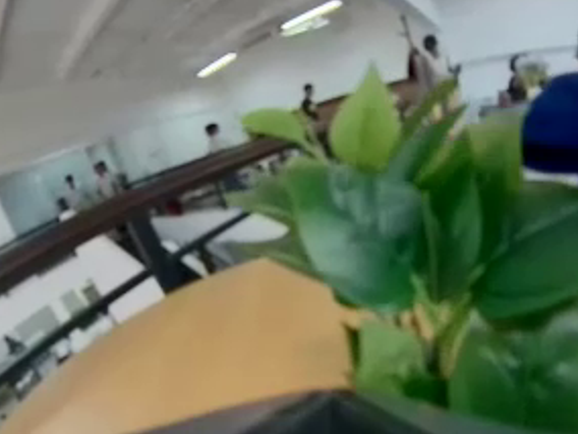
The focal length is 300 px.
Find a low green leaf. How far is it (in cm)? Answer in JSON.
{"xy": [357, 223], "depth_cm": 11.6}
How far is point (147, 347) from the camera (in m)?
0.475
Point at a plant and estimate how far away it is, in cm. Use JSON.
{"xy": [408, 247], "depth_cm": 11.3}
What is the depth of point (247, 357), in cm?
40.4
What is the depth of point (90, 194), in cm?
402.5
